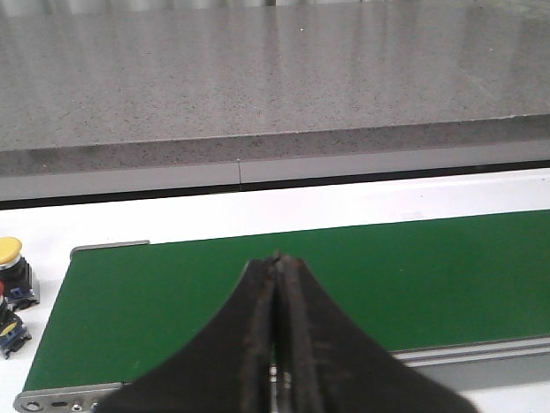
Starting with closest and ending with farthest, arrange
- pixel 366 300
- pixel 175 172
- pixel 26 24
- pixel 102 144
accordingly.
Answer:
1. pixel 366 300
2. pixel 102 144
3. pixel 175 172
4. pixel 26 24

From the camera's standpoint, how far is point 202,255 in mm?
432

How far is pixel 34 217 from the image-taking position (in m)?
0.590

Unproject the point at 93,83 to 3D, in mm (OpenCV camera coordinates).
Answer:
(-295, -200, 701)

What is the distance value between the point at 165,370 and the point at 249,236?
38.6 centimetres

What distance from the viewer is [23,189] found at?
59.8 cm

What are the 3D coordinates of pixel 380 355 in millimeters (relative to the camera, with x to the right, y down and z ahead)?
(17, 24, 71)

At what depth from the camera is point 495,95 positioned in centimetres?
63.0

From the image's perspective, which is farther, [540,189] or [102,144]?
[540,189]

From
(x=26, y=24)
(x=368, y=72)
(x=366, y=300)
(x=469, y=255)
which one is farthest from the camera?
(x=26, y=24)

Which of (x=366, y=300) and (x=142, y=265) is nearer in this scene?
(x=366, y=300)

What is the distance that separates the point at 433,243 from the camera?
43.3 centimetres

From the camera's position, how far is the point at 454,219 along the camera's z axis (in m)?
0.457

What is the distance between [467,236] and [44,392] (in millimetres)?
393

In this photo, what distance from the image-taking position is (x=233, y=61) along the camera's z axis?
764 mm

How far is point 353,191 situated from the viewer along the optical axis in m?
0.615

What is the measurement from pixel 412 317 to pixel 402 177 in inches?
12.35

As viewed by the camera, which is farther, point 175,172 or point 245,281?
point 175,172

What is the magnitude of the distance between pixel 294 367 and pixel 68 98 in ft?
2.274

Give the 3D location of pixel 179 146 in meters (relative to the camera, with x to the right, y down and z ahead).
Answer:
(-0.125, -0.079, 0.565)

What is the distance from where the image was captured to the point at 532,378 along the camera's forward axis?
0.397 meters

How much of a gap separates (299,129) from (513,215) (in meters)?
0.267

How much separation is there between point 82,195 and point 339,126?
371 mm
